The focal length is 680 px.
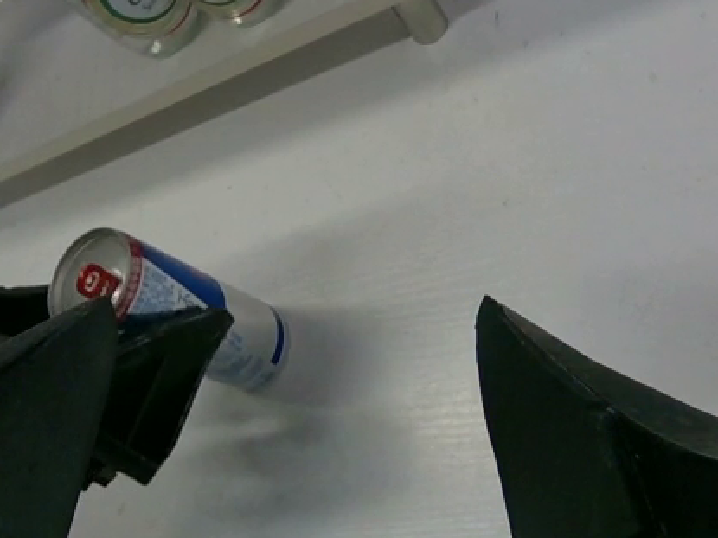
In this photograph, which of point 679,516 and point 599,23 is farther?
point 599,23

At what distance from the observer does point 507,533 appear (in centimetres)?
31.5

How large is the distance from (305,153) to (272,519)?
0.225m

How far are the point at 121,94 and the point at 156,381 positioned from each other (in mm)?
240

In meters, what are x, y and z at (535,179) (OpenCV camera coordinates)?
(0.093, -0.048, 0.362)

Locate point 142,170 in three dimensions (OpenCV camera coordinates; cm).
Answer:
(-16.9, -7.7, 51.9)

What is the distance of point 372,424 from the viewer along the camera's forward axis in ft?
1.187

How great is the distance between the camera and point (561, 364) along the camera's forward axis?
0.106 meters

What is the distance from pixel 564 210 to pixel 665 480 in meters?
0.296

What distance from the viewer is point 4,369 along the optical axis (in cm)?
9.8

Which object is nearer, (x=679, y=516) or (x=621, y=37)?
(x=679, y=516)

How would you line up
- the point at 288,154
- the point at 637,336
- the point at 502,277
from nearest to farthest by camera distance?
1. the point at 637,336
2. the point at 502,277
3. the point at 288,154

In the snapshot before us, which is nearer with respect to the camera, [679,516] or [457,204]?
[679,516]

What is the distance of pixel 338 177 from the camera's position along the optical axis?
42.5 cm

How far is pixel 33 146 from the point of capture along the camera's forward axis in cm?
48.5

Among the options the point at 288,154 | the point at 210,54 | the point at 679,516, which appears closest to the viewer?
the point at 679,516

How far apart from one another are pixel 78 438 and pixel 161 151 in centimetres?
41.9

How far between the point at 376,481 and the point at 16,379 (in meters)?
0.274

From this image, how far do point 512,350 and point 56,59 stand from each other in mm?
504

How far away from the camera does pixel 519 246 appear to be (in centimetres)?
35.5

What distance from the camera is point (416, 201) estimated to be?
39.3 centimetres

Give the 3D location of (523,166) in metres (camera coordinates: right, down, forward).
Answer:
(0.088, -0.055, 0.368)

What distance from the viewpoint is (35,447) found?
10.7 centimetres
